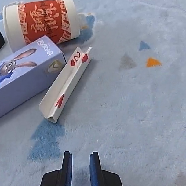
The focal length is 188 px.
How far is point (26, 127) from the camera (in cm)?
16.9
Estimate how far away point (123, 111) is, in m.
0.158
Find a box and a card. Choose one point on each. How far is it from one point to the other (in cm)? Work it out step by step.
Box: at (0, 92), depth ≈ 16.1 cm
Card: at (67, 81), depth ≈ 17.4 cm
Gap across the image ≈ 6.2 cm
Depth gap = 17.4 - 16.1 = 1.3 cm
Total distance = √(gap across the image² + depth gap²) = √(6.2² + 1.3²) = 6.3 cm
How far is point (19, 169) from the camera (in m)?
0.147
